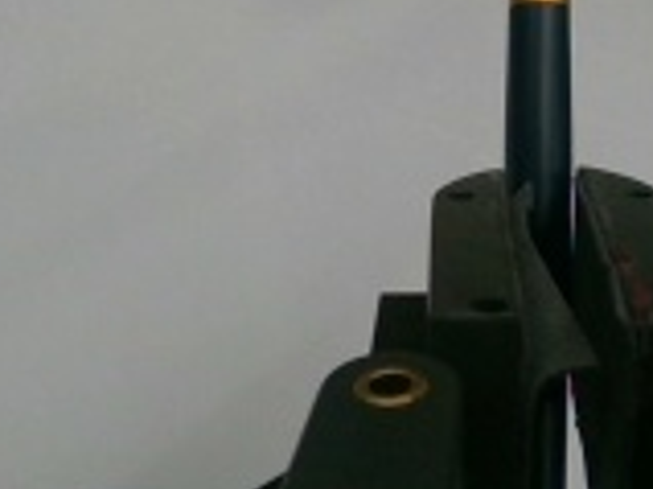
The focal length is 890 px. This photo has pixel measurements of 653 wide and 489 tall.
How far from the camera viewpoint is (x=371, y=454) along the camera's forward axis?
0.06 meters

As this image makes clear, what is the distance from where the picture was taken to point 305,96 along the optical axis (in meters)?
0.26

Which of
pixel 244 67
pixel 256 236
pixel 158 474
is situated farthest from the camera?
pixel 244 67

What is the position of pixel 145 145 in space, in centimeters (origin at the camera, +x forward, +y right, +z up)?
(24.7, -4.7, 2.7)

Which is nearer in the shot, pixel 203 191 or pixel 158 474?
pixel 158 474

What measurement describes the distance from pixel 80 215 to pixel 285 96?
0.07 meters

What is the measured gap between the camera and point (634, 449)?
73 millimetres

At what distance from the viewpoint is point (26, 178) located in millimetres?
239

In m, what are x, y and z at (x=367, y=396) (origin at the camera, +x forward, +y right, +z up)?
(0.071, 0.003, -0.012)

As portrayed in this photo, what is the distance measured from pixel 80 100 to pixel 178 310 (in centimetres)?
7.3

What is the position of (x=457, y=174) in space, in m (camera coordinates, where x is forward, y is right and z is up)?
(0.246, 0.037, 0.020)

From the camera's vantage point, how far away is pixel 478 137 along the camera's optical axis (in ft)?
0.83

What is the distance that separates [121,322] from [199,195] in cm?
4.0

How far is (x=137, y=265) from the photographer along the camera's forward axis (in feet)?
0.74

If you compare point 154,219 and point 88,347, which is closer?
point 88,347

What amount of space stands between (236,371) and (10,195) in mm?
76

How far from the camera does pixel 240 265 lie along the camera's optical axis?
0.746 feet

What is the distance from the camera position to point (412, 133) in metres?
0.25

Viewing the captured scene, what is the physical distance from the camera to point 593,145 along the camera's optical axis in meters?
0.26

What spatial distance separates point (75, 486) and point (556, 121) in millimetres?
144

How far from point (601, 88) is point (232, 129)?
11.3cm

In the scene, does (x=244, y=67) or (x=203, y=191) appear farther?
(x=244, y=67)

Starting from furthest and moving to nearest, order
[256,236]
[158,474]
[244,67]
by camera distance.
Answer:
[244,67]
[256,236]
[158,474]
